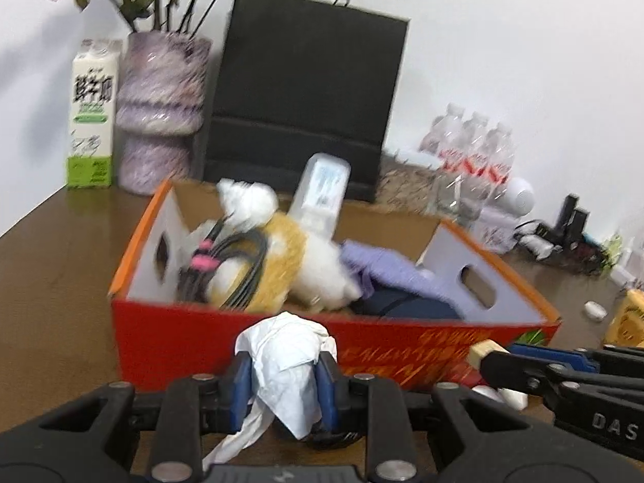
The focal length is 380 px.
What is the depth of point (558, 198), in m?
0.737
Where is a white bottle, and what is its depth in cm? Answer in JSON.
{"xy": [322, 194], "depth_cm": 33.8}
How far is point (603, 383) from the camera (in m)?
0.117
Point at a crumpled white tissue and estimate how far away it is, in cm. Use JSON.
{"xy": [286, 364], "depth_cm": 14.0}
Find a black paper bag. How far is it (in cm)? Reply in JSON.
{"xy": [304, 102], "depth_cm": 50.7}
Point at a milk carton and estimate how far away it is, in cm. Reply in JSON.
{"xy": [93, 128], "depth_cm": 49.8}
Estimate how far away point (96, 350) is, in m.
0.244
